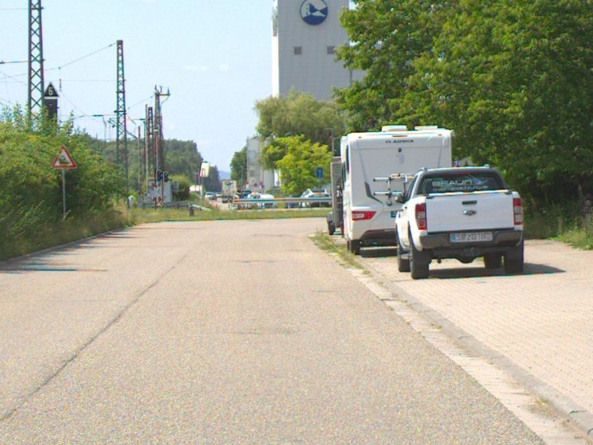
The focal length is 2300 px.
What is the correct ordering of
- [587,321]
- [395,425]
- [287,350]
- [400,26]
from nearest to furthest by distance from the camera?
1. [395,425]
2. [287,350]
3. [587,321]
4. [400,26]

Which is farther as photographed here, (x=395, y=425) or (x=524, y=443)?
(x=395, y=425)

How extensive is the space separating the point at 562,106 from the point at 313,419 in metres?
41.7

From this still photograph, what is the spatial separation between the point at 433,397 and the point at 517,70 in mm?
40117

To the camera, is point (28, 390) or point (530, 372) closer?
point (28, 390)

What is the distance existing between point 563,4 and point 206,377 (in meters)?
38.1

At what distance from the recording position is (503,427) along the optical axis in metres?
14.6

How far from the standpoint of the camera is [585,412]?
15137 mm

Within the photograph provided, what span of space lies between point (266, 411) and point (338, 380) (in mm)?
2527

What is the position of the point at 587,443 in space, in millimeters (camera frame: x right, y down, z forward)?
(1744, 1322, 13801)

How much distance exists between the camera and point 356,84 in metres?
63.3

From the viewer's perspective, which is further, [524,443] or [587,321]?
[587,321]

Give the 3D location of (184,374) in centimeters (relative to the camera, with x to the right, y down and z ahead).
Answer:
(-90, 122, 1853)

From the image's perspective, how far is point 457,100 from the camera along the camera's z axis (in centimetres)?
5860

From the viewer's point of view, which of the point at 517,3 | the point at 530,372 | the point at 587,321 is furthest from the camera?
the point at 517,3

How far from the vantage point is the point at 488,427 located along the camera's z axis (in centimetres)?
1453

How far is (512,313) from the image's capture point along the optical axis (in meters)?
26.6

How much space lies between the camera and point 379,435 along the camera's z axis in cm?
1409

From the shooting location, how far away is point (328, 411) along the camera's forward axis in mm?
15503

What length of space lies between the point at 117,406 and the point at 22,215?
33.2 m

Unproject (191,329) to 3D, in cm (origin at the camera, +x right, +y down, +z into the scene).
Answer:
(-111, 113, 2442)

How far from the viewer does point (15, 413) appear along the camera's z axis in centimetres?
1523

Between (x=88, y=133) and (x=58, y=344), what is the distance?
51.8 meters
